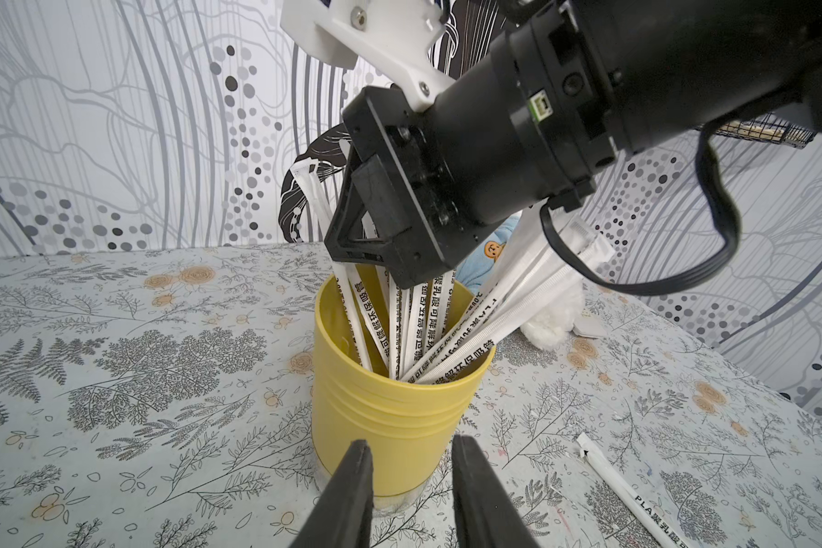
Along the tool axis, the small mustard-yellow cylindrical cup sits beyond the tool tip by five centimetres.
